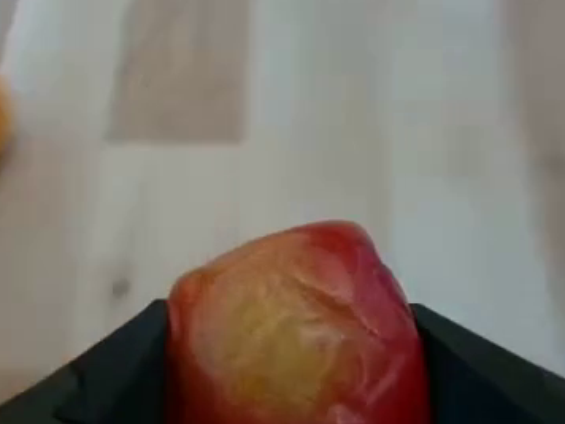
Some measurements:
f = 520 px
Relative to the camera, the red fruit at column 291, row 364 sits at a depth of 80 millimeters.
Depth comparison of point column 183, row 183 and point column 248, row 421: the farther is point column 183, row 183.
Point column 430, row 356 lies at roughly 90 millimeters from the camera.
